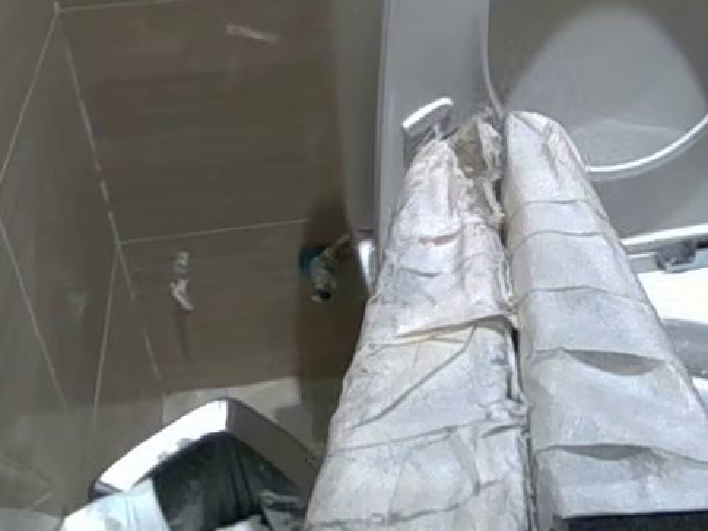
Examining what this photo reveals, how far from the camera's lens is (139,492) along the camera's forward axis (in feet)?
2.722

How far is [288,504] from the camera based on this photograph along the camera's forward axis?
900mm

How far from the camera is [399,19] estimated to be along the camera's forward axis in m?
0.693

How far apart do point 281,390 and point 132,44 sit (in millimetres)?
570

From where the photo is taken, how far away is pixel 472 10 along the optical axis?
27.03 inches

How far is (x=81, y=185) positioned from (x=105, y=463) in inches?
11.58

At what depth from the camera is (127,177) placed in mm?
1149

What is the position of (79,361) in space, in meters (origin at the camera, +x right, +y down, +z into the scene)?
(-0.270, 0.093, 0.955)

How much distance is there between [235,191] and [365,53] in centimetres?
45.3

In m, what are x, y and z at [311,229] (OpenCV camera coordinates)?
(-0.053, -0.047, 1.226)

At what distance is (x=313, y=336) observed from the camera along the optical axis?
135.0 cm

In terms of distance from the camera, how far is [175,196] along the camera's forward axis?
1.174m

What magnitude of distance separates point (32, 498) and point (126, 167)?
48.3 cm

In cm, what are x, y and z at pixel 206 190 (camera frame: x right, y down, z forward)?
(-18.0, -9.3, 117.2)

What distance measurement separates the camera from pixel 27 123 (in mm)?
839

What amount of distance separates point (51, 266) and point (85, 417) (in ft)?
0.541

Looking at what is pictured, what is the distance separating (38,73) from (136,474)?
38.6 centimetres

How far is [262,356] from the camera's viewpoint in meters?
1.367
